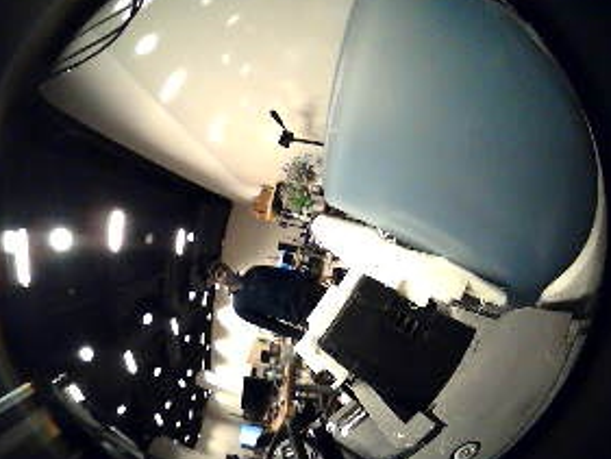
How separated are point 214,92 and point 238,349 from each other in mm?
6792

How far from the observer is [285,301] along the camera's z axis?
1.382m

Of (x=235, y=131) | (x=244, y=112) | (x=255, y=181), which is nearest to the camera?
(x=244, y=112)

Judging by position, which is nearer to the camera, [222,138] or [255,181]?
[222,138]

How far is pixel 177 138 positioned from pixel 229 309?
5688 mm

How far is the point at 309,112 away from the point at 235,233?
5.698 meters

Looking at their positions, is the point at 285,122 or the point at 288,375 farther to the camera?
the point at 288,375

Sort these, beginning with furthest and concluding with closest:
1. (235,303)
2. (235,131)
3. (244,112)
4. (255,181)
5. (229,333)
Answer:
(229,333) → (255,181) → (235,303) → (235,131) → (244,112)

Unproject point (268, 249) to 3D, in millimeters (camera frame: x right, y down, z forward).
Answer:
(-1266, 675, 5619)

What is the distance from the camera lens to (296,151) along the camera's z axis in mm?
1236

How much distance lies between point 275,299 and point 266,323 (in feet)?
0.741

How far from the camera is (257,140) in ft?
3.824

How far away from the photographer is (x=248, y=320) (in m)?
1.306

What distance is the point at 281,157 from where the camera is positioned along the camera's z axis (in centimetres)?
141.9

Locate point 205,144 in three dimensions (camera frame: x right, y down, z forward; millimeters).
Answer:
(-986, -824, 1363)

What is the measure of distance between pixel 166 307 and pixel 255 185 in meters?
3.664

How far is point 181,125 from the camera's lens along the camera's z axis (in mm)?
1014

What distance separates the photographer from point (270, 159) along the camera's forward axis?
1.498m

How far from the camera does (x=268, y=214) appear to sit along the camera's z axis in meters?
2.157

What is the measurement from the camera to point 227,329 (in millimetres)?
5075

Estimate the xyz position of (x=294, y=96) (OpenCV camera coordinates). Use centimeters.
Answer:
(-5.5, -63.1, 65.3)

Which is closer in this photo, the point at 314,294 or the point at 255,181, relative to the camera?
the point at 314,294

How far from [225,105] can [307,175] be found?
77.3cm
